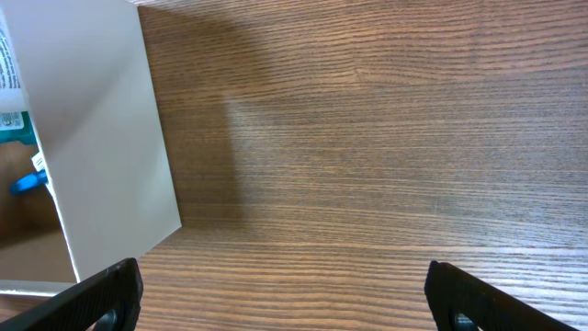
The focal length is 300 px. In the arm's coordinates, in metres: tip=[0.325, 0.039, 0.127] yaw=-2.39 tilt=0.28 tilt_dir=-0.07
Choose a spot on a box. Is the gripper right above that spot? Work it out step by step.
Box: at (76, 46)
Spot straight below the gripper: (327, 170)
Offset right in the image ≈ -0.144 m
Offset up in the image ≈ 0.085 m
Image right, in the arm's axes = (cos(yaw), sin(yaw)) = (cos(-2.39), sin(-2.39)) = (-0.731, -0.683)
Image up, in the arm's axes = (-sin(yaw), cos(yaw)) = (0.683, -0.731)
Move = offset right × image right + offset up × image up = -0.144 × (-0.731, -0.683) + 0.085 × (0.683, -0.731) = (0.163, 0.036) m
Target = tip + move = (0.325, 0.039) + (0.163, 0.036) = (0.488, 0.075) m
Distance to move = √(0.163² + 0.036²) = 0.167 m
Lined up (within 0.02 m)? 0.167 ≥ 0.02, so no
